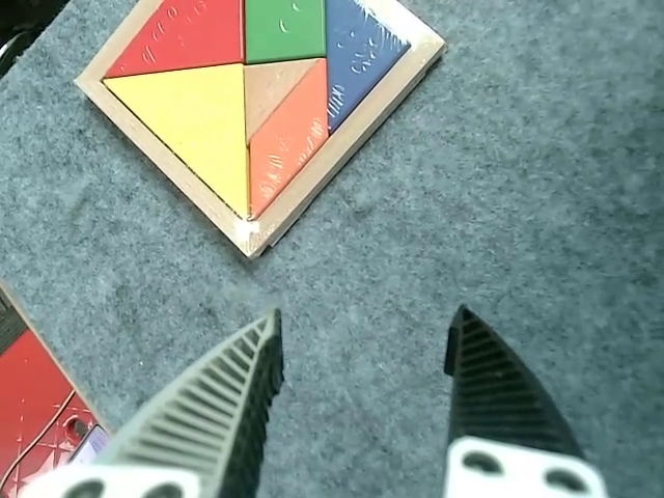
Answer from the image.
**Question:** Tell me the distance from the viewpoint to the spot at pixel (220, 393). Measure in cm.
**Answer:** 9.7 cm

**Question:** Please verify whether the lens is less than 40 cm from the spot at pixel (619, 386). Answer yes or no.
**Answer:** Yes

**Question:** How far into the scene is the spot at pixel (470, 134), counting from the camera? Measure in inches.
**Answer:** 8.3 in

